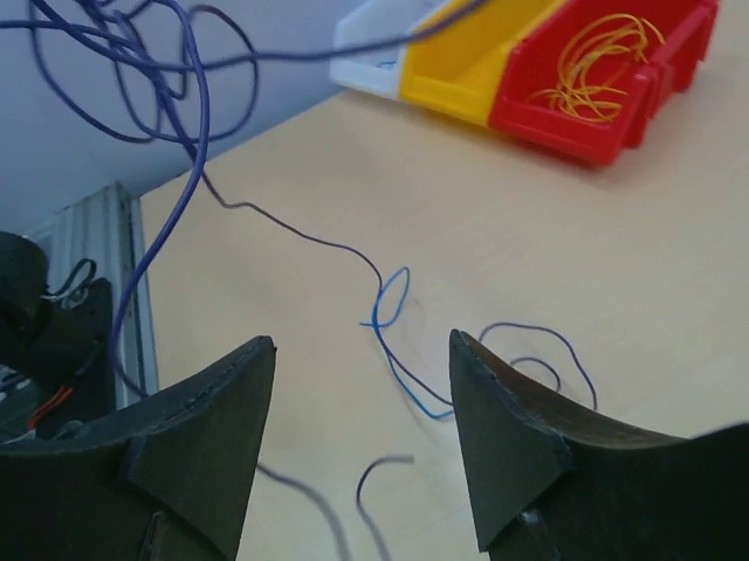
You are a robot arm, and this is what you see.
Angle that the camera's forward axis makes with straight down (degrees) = 41°
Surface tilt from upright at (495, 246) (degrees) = 90°
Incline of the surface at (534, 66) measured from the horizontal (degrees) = 85°
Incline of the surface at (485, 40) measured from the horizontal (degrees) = 84°
